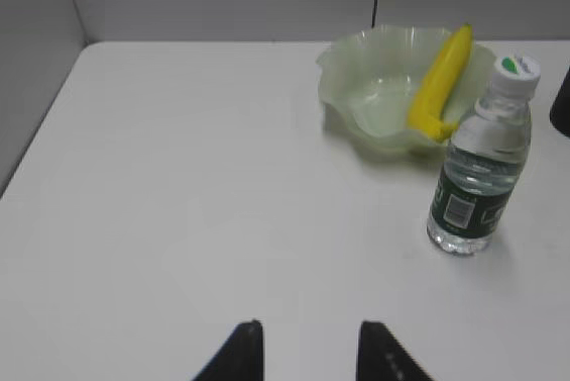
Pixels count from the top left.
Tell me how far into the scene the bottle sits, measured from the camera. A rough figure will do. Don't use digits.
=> Thirty-eight centimetres.
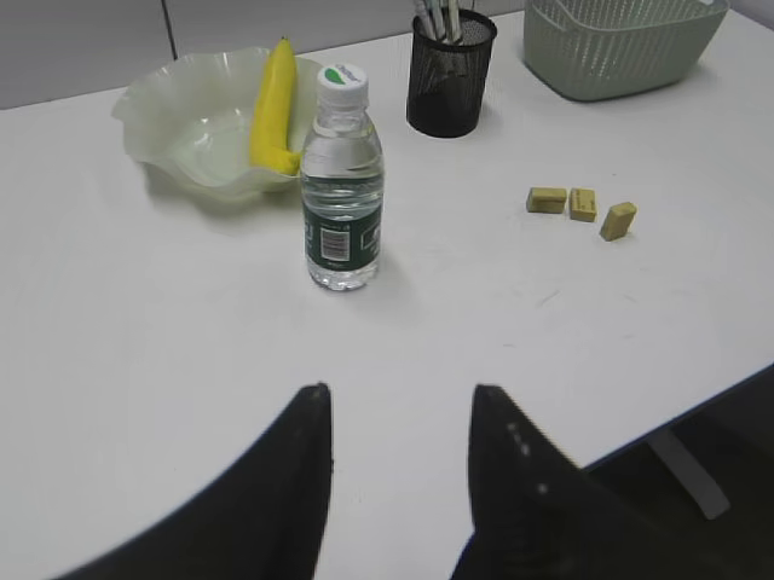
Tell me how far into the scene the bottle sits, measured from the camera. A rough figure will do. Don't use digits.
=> Forty centimetres.
